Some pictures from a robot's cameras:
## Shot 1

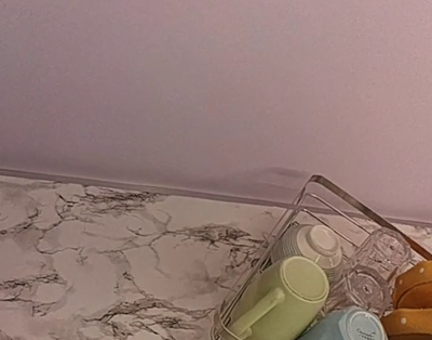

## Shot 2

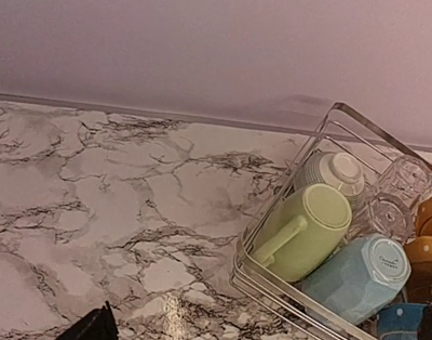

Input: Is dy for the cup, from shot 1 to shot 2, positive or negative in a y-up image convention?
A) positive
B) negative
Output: A) positive
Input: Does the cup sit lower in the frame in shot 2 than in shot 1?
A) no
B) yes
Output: A) no
